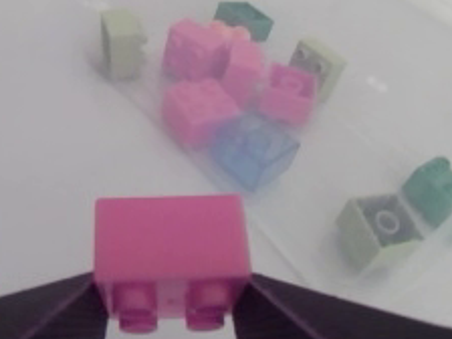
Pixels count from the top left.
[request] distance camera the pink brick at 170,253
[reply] Roughly 0.092 metres.
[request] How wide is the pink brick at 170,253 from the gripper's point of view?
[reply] Approximately 0.031 metres.
